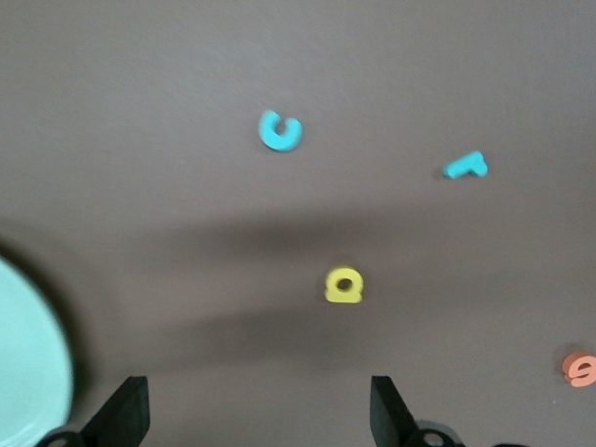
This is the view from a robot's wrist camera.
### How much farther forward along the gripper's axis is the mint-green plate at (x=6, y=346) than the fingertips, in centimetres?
Around 9.4 centimetres

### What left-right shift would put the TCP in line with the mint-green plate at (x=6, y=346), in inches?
7.1 inches left

